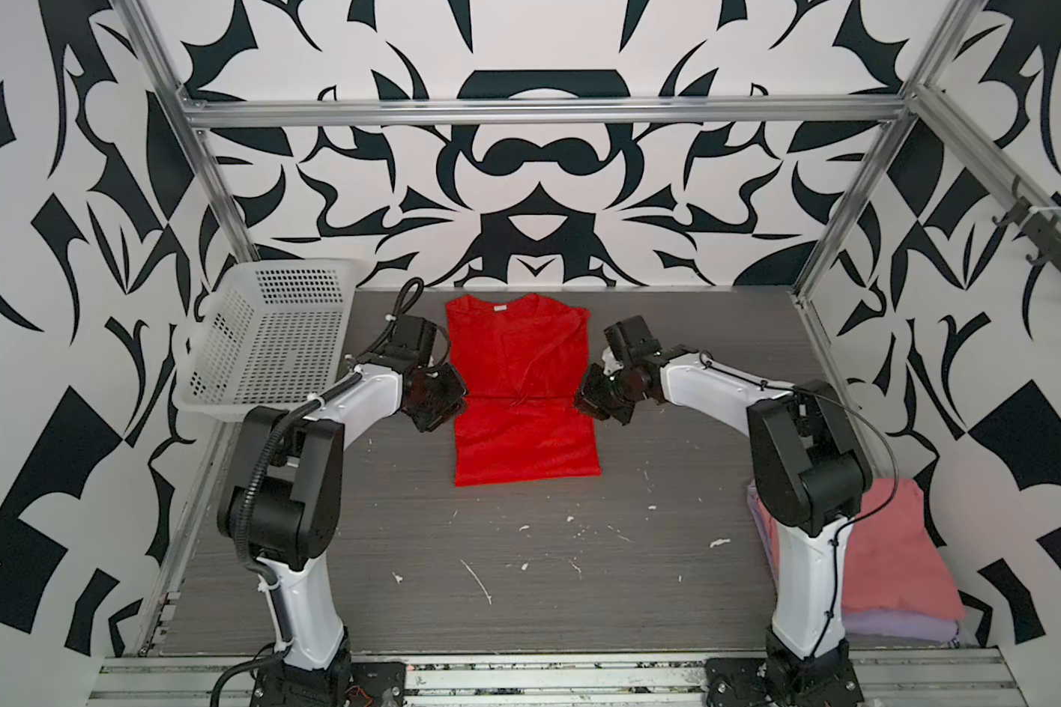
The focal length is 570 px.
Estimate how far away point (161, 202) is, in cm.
91.9
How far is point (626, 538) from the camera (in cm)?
89.4
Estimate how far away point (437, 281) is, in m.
1.262
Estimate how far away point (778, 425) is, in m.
0.554
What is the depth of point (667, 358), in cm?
75.4
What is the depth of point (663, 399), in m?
0.755
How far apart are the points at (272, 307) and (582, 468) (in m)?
0.733
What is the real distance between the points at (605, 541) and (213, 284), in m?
0.855
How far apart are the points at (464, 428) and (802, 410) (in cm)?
56.5
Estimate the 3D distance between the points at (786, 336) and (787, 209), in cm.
26.3
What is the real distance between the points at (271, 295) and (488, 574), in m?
0.725
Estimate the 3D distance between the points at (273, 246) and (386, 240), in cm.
24.7
